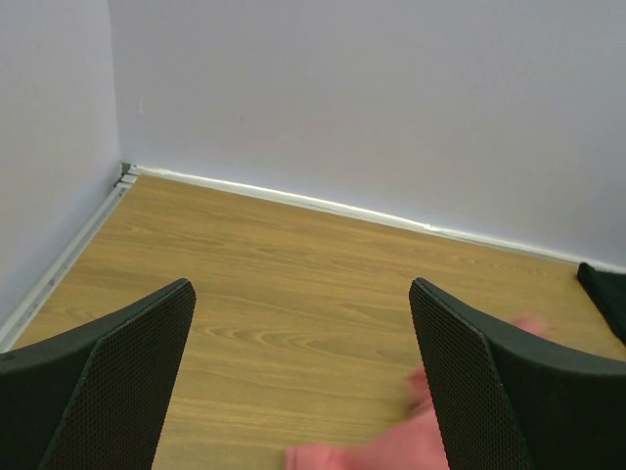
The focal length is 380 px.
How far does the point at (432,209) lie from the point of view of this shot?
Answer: 78.3 centimeters
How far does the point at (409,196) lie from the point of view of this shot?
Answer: 76.4 centimeters
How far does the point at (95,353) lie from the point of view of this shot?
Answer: 8.4 centimeters
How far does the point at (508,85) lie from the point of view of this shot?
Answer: 63.2 centimeters
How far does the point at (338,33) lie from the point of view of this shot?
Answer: 58.3 centimeters
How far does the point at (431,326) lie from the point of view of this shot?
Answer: 12.3 centimeters
